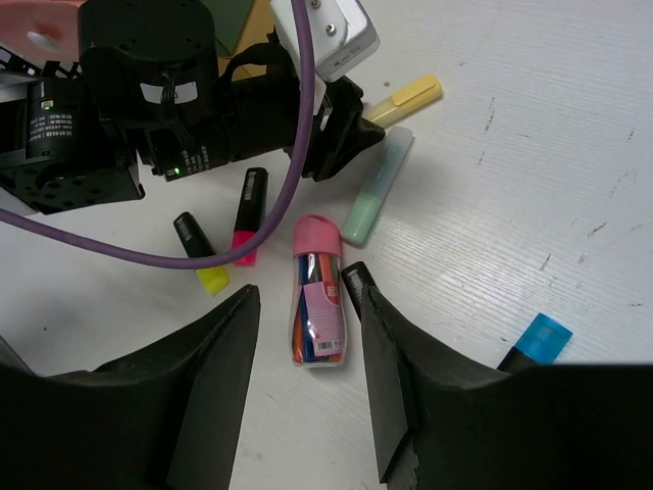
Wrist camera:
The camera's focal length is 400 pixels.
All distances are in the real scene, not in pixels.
### What's the straight distance from point 414,389 over to point 85,333?
Just about 52.5 cm.

### Is the distance from the camera to point 327,174 greater than the distance to point 85,333? Reply YES or NO.
NO

### I want to know how far point 245,121 is from the camera.
Around 27.8 cm.

### Distance from camera to point 28,48: does it exceed 20 cm? Reply YES or NO.
YES

